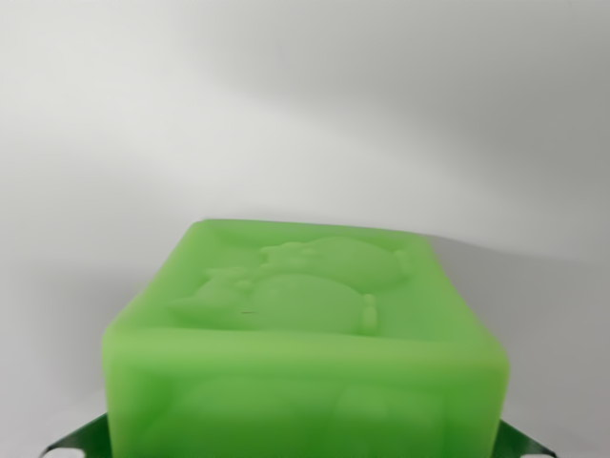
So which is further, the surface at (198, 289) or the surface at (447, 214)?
the surface at (447, 214)
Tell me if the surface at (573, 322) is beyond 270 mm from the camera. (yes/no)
no
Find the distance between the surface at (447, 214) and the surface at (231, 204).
49 mm
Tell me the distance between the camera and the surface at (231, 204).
108 mm
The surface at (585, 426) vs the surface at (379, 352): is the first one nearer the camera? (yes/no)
no
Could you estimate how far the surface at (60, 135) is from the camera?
104 mm
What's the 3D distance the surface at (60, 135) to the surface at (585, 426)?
144 mm
